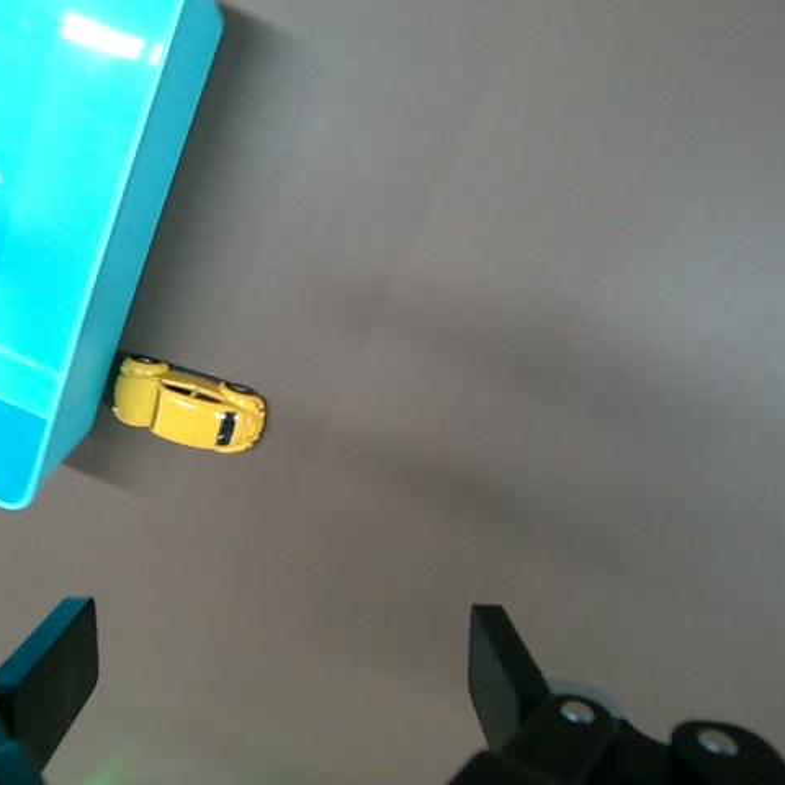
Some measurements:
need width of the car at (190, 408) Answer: 0.050 m
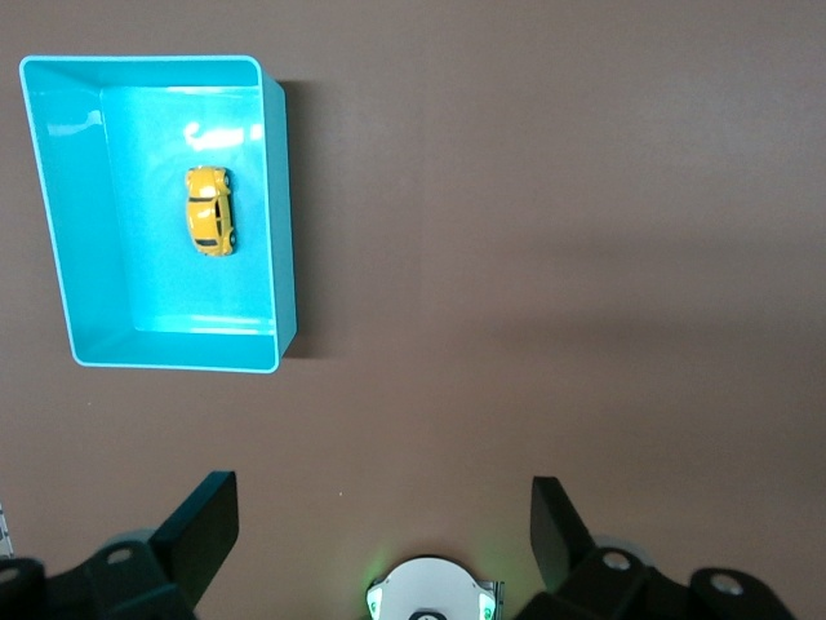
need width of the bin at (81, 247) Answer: 0.255 m
